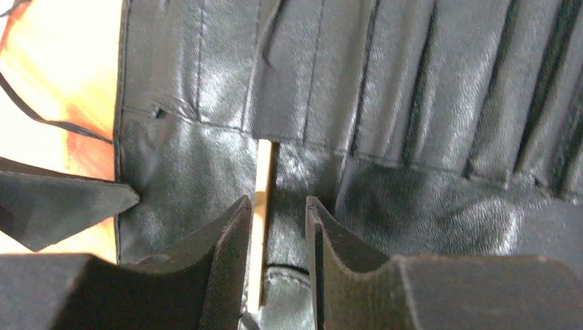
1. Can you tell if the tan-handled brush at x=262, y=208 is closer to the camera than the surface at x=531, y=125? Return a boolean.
false
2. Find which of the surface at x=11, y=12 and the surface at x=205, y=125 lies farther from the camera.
the surface at x=11, y=12
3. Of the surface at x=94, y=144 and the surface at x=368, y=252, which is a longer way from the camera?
the surface at x=94, y=144
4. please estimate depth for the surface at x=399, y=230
133 mm
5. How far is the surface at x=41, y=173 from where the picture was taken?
175 mm
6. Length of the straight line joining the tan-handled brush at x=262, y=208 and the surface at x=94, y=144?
139 mm
